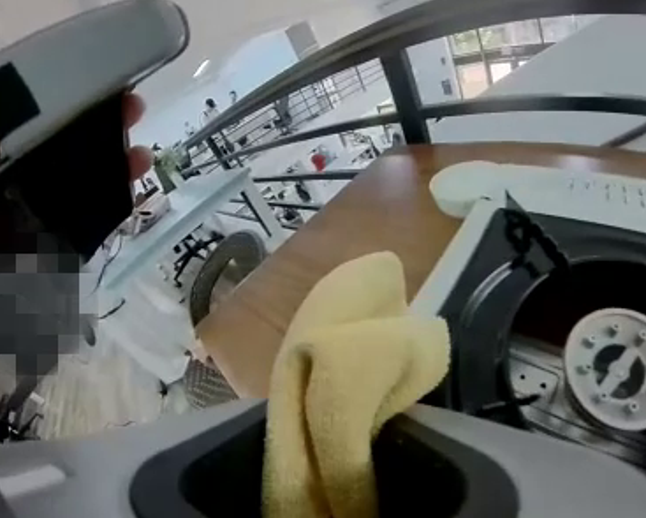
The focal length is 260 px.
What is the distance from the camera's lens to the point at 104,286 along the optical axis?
916 mm

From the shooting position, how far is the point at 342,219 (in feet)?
1.51

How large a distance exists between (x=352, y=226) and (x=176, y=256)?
2.63 meters

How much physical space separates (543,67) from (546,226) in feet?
6.36

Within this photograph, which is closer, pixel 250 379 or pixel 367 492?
pixel 367 492

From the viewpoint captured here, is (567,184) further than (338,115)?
No

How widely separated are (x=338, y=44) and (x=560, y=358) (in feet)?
2.52

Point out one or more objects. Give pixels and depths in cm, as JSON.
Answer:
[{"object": "yellow cloth", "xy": [342, 386], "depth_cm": 7.1}]

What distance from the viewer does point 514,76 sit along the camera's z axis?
132.5 cm

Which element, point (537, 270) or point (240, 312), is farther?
point (240, 312)

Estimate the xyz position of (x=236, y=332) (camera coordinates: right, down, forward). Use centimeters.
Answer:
(-12.1, 10.2, 35.8)

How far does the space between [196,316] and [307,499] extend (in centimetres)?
101.2

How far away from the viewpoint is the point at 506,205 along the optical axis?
194 mm

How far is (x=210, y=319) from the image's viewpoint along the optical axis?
1.339ft

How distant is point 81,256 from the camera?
110 millimetres

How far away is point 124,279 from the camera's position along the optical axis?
951 mm

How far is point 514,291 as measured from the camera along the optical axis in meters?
0.14

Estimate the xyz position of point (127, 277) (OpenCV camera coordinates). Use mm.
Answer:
(-802, 72, 958)
